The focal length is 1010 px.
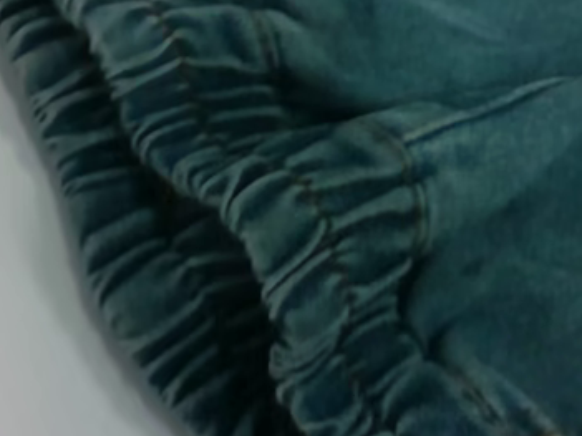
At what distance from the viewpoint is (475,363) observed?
8.69 inches

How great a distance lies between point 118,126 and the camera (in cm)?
21.5

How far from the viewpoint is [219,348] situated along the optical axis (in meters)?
0.200

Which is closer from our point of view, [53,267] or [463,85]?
[53,267]

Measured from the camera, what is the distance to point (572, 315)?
24.1cm

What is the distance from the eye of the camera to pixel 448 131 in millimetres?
223

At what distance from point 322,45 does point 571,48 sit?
0.097m

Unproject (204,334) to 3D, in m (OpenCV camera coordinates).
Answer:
(-0.017, 0.023, 0.200)

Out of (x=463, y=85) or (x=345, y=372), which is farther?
(x=463, y=85)

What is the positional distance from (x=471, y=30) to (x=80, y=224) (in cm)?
12.7

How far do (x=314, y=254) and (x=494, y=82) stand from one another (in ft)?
0.310

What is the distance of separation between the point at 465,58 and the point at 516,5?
4.7cm

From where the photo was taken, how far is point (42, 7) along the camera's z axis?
0.220 metres

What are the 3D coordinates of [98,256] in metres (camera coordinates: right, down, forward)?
(-0.038, 0.008, 0.201)

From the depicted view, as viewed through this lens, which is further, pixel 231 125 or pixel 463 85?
pixel 463 85

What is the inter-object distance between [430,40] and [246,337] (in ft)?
0.331

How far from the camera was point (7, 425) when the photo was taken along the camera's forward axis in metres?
0.183

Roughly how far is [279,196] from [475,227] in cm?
5.7

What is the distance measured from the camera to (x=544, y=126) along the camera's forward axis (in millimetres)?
245

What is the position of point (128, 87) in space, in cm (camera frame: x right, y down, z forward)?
(-3.4, -2.7, 20.8)

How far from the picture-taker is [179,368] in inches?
7.72
